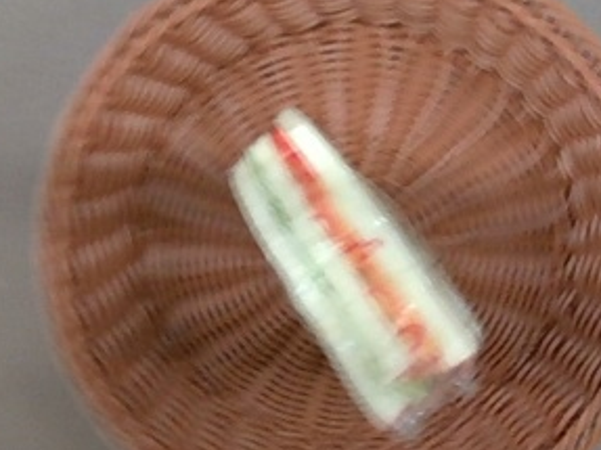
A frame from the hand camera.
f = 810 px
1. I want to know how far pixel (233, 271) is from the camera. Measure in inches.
16.7 in
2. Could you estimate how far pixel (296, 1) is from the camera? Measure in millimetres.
368 mm
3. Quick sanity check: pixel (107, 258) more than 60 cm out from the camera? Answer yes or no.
No
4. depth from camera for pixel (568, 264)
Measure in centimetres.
40.6 cm
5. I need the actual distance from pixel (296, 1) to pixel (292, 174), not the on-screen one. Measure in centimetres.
8.0 cm
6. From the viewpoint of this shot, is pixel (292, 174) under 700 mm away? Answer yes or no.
Yes
